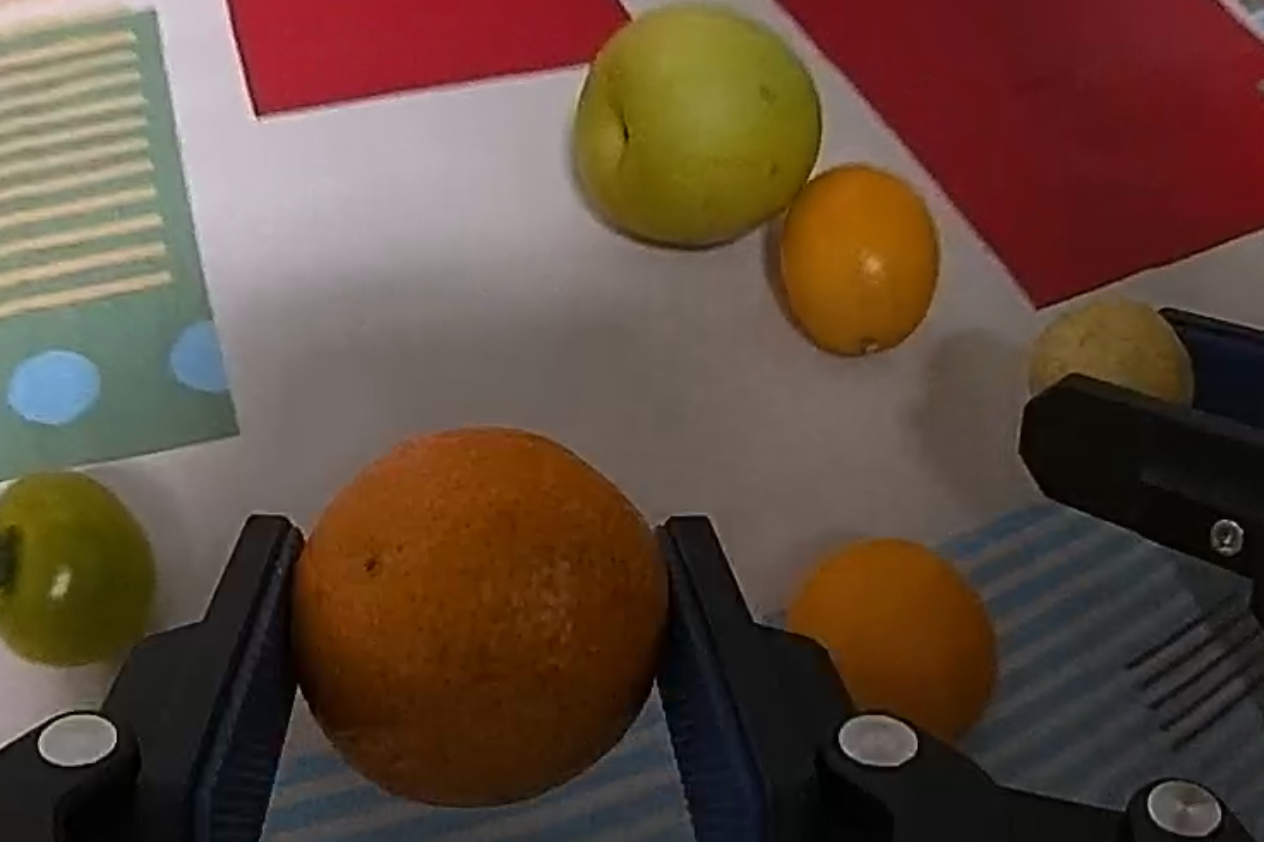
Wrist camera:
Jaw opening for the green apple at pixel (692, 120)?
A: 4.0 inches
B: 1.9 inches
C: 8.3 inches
B
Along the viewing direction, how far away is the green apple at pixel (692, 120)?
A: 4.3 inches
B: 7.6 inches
B
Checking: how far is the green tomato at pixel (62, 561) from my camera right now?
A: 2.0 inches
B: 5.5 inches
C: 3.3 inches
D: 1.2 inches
B
